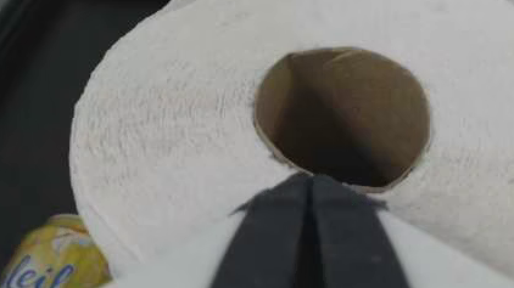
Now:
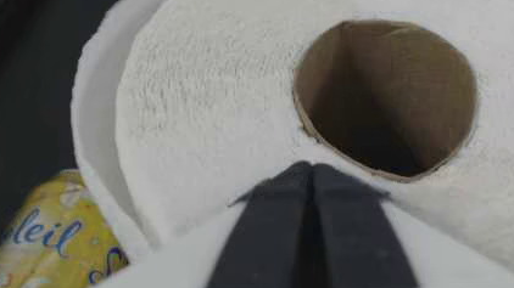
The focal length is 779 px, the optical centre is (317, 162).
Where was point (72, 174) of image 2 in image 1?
[64, 219]
